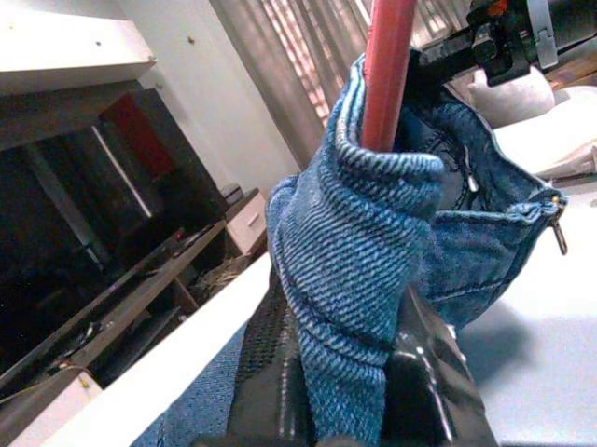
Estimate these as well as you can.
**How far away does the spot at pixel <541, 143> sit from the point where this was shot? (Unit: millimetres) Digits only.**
478

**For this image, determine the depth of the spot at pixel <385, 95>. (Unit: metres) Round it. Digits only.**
0.06

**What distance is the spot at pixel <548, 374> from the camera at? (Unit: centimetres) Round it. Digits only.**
25

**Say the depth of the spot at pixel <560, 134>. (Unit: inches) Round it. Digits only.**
18

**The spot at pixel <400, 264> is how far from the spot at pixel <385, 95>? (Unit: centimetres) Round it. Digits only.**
3

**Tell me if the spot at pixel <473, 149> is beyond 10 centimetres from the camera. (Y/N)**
Y

